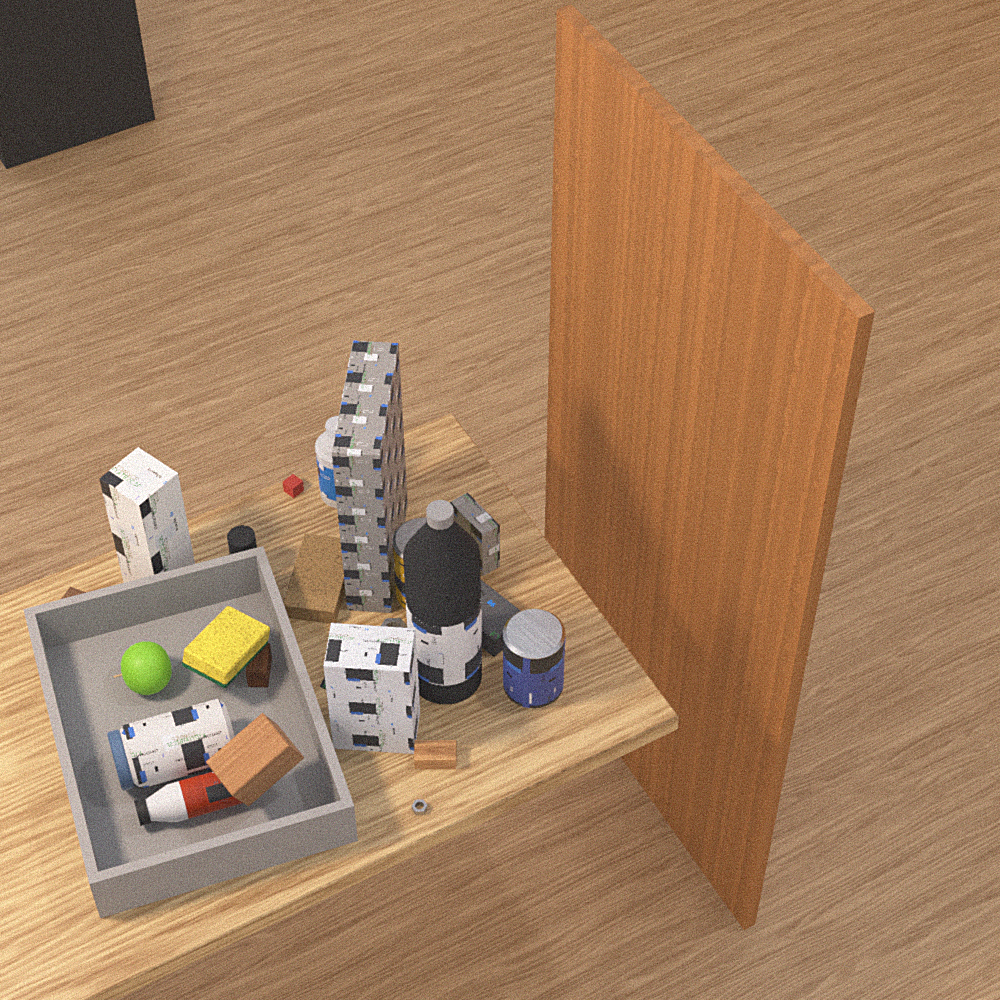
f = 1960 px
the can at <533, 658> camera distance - 2.3m
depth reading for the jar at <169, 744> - 2.3m
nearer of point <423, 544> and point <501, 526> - Point <423, 544>
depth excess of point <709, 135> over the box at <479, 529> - 1.7m
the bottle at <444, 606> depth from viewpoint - 2.2m
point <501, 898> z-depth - 2.9m
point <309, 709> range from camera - 2.3m
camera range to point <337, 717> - 2.3m
